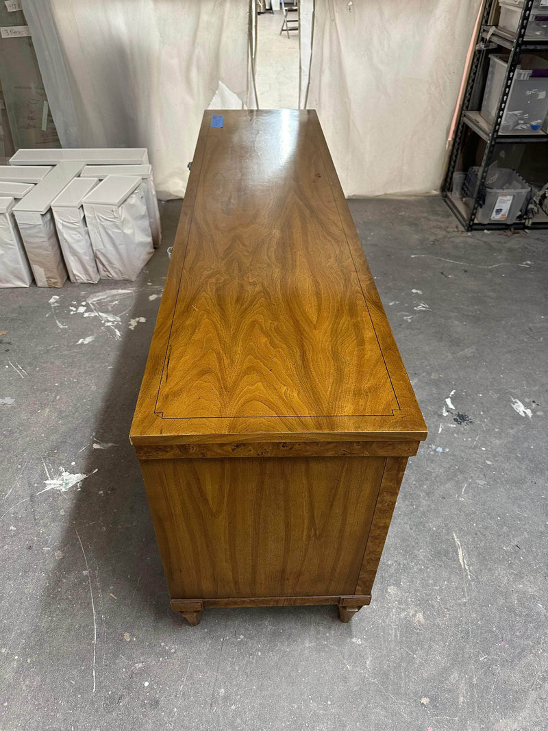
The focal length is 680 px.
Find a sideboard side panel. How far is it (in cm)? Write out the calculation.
Position in the image: (263, 523)
Endpoints: (155, 527), (370, 521)
Apparent size = sqrt((370 - 155)**2 + (527 - 521)**2) = 215 px
Physical size ~ 43.2 cm
Depth = focal length * physical size / apparent size = 680 * 43.2 / 215 = 136.6 cm
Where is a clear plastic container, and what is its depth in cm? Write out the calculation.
Position in the image: (499, 194)
Endpoints: (464, 184), (526, 203)
Apparent size = sqrt((526 - 464)**2 + (203 - 184)**2) = 65 px
Physical size ~ 27.1 cm
Depth = focal length * physical size / apparent size = 680 * 27.1 / 65 = 283.5 cm
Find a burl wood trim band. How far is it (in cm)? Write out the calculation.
Position in the image: (277, 449)
Endpoints: (135, 451), (418, 447)
Apparent size = sqrt((418 - 135)**2 + (451 - 447)**2) = 283 px
Physical size ~ 52.0 cm
Depth = focal length * physical size / apparent size = 680 * 52.0 / 283 = 124.9 cm
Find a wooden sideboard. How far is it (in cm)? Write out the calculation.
Position in the image: (270, 380)
Endpoints: (266, 113), (277, 603)
Apparent size = sqrt((277 - 266)**2 + (603 - 113)**2) = 490 px
Physical size ~ 100.7 cm
Depth = focal length * physical size / apparent size = 680 * 100.7 / 490 = 139.7 cm
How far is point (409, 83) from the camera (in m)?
2.85
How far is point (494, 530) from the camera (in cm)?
173.3
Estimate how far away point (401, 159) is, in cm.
305.2
